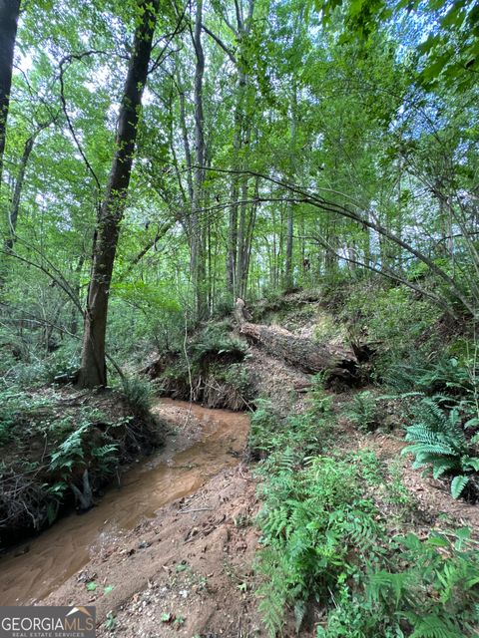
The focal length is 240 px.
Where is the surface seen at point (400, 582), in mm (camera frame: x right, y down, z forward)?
(781, 1279, 1180)

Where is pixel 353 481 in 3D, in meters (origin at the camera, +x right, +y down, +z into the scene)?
(0.96, 1.37, 2.05)

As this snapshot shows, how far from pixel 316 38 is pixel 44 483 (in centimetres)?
738

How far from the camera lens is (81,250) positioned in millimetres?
4730

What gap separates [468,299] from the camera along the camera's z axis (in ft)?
10.3

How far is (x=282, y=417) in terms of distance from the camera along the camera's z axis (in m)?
3.71

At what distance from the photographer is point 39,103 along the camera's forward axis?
4488 millimetres

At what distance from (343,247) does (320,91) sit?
197cm

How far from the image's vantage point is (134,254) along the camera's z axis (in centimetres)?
420

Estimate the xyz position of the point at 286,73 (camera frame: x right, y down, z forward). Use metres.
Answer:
(0.63, -3.28, 3.25)

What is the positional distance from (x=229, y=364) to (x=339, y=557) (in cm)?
460

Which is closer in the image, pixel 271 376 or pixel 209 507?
pixel 209 507

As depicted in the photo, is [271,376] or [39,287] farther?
[39,287]

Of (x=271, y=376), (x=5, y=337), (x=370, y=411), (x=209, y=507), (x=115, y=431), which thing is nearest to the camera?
(x=209, y=507)

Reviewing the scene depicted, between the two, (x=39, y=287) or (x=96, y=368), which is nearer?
(x=96, y=368)

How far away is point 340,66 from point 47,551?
19.9ft

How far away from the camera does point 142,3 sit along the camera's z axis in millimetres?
3658

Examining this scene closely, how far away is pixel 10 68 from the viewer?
12.5ft

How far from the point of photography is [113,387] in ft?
14.4

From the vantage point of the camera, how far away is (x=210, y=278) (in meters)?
7.80

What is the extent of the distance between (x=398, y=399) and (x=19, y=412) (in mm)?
4731

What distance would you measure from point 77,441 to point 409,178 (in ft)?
17.3

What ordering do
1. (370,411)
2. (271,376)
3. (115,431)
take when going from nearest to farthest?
(370,411) < (115,431) < (271,376)
